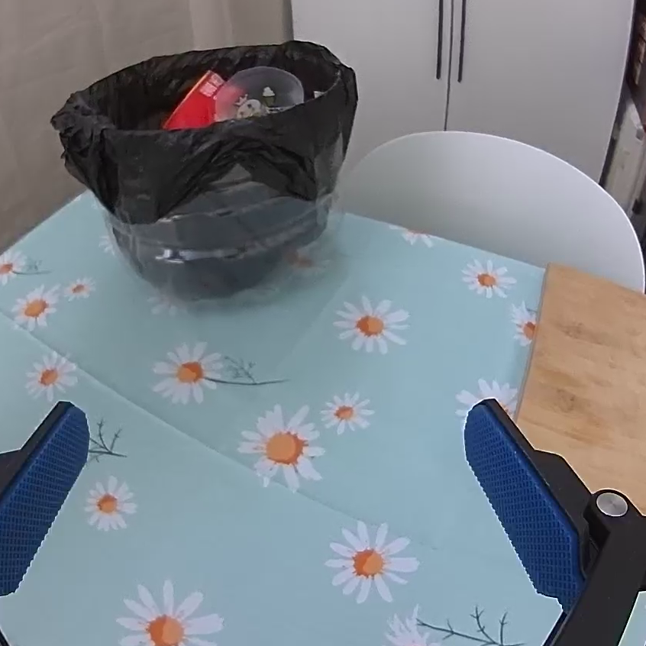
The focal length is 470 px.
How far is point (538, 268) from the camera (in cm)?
43.3
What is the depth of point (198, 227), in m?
0.350
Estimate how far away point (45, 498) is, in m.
0.082
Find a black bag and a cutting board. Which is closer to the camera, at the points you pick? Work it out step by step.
Black bag: at (210, 209), depth ≈ 33.9 cm
Cutting board: at (617, 395), depth ≈ 28.9 cm
Depths: 28.9 < 33.9
Answer: cutting board
